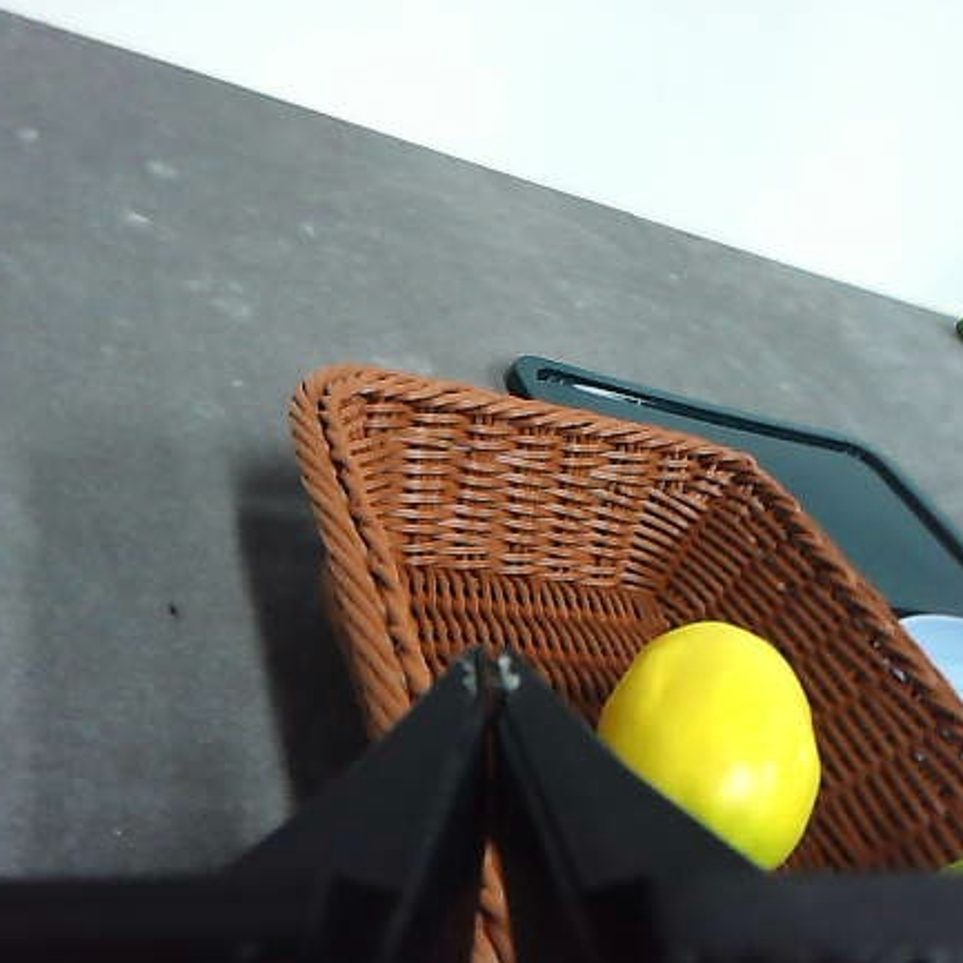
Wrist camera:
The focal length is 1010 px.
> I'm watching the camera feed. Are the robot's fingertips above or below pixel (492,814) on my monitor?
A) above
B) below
A
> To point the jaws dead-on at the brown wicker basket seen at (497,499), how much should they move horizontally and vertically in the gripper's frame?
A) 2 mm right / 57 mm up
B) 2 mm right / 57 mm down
B
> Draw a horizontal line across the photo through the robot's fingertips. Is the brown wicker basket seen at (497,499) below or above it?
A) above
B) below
A
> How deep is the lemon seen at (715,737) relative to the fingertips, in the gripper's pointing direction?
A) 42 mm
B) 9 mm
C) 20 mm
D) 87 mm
D
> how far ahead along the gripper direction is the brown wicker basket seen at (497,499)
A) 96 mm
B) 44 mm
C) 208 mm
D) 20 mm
C
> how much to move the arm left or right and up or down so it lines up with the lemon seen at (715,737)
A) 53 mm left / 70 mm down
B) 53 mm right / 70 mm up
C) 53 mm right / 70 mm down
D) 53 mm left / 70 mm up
C
